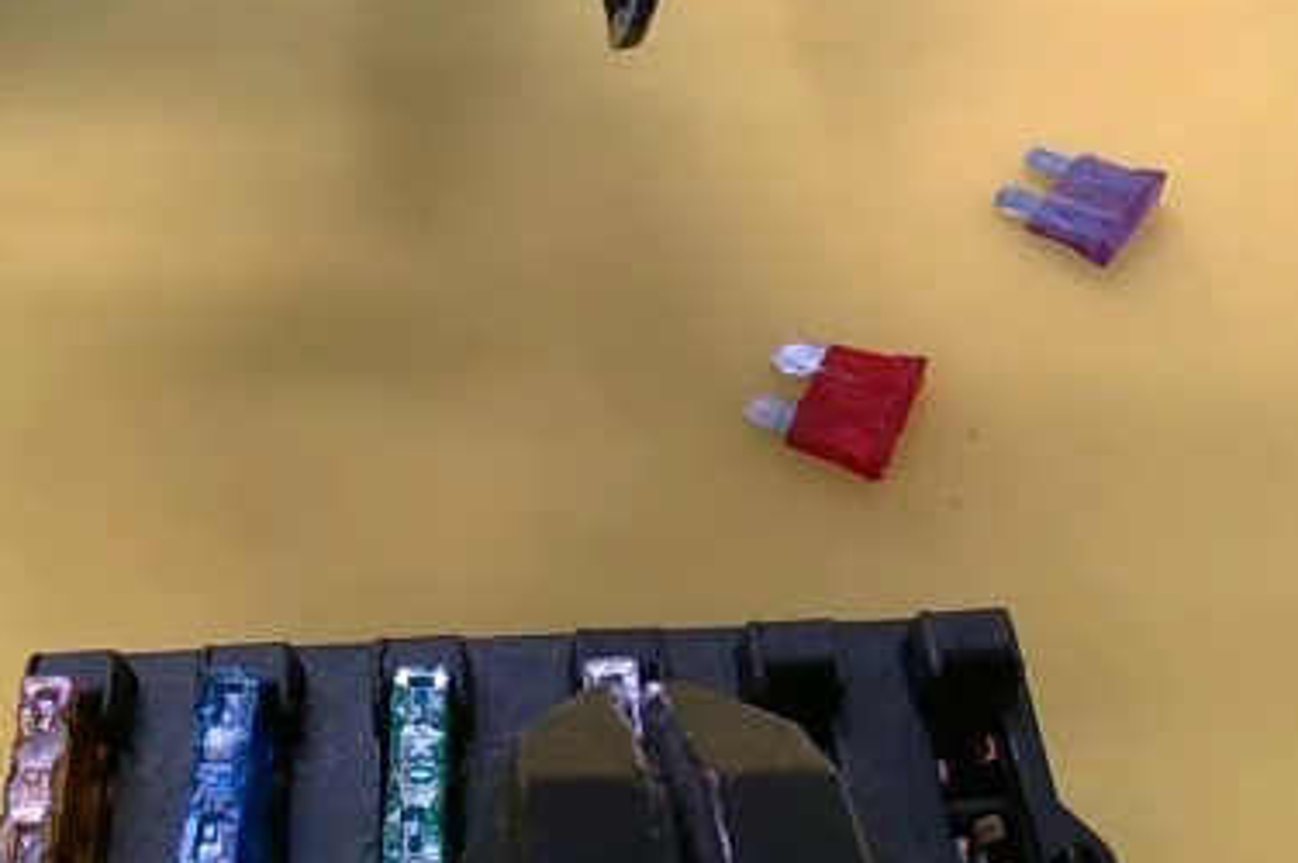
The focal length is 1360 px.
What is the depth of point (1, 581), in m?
0.15
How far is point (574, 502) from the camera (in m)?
0.15
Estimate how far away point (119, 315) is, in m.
0.17
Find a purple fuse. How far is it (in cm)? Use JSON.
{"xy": [1092, 201], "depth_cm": 17.6}
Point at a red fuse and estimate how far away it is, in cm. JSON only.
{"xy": [847, 409], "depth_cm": 15.8}
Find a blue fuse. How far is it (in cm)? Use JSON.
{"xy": [229, 792], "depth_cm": 10.9}
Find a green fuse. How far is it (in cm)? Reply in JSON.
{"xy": [422, 774], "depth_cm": 11.1}
